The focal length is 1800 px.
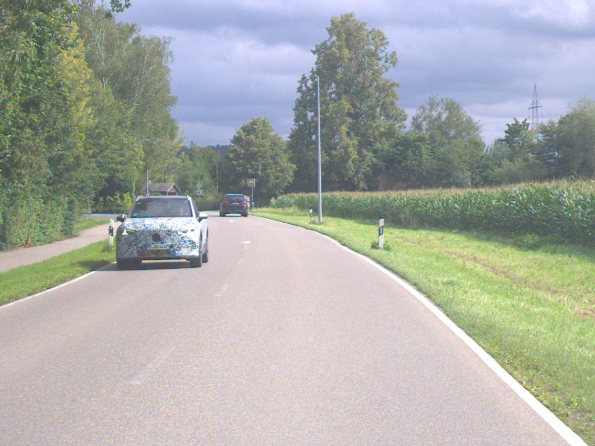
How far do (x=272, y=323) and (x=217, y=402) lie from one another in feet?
27.8

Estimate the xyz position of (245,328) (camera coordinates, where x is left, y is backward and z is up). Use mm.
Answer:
(615, -21015, -1224)

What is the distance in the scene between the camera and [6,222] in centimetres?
5877

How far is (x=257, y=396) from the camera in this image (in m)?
13.8

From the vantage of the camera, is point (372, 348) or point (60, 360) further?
point (372, 348)

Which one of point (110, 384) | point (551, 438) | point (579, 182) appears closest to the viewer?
point (551, 438)

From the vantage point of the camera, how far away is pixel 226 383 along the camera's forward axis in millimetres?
14689

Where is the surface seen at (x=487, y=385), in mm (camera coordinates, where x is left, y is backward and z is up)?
(-1549, -14619, -1324)

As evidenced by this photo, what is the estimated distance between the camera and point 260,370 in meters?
15.9

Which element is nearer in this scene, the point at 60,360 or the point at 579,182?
the point at 60,360

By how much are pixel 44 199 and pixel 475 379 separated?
54346mm

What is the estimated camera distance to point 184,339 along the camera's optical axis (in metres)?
19.1

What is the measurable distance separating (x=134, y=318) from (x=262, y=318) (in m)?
1.66

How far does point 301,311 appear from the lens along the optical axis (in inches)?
954

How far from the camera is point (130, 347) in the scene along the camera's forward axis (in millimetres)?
18548

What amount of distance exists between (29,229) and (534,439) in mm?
54404

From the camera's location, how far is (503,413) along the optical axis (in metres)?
12.8

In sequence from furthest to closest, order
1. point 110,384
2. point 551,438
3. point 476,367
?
point 476,367, point 110,384, point 551,438

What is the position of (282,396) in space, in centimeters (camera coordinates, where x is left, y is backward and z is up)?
(12, -1381, -133)

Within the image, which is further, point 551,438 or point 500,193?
point 500,193

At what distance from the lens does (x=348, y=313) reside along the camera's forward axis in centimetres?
2369

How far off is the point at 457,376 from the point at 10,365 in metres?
4.22

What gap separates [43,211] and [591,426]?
189ft
